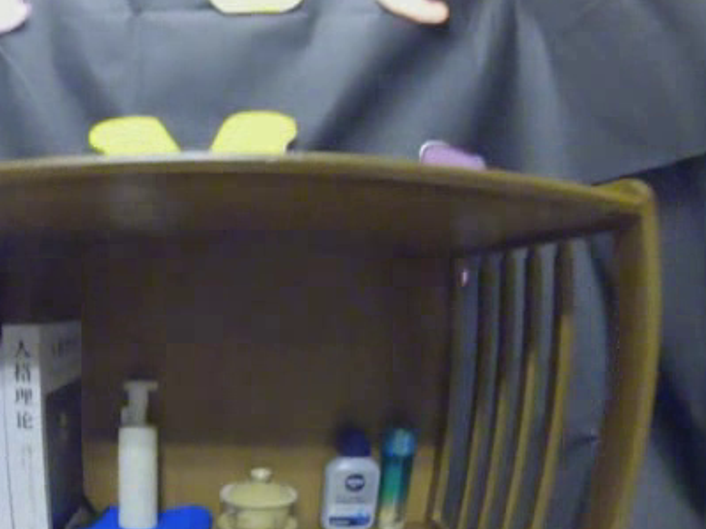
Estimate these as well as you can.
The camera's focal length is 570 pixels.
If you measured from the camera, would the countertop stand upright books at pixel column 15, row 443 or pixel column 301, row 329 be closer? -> the countertop stand upright books at pixel column 15, row 443
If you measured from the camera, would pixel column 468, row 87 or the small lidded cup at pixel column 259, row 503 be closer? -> the small lidded cup at pixel column 259, row 503
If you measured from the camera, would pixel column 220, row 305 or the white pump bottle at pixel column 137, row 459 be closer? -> the white pump bottle at pixel column 137, row 459
